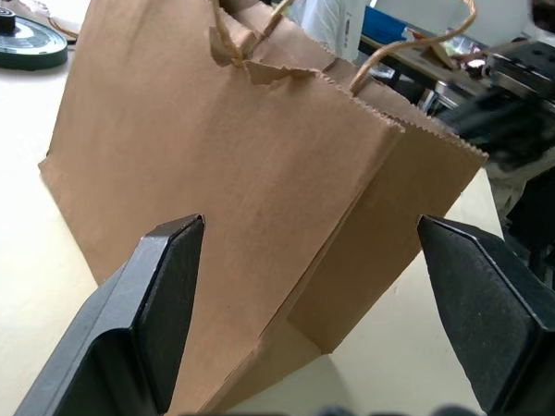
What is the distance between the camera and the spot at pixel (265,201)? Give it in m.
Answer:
0.126
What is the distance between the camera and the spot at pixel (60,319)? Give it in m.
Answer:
0.175
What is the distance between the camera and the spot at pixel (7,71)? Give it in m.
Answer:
0.318
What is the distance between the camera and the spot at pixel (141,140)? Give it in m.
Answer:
0.176
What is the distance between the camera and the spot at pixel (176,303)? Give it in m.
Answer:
0.078
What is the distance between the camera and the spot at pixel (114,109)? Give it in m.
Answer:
0.193
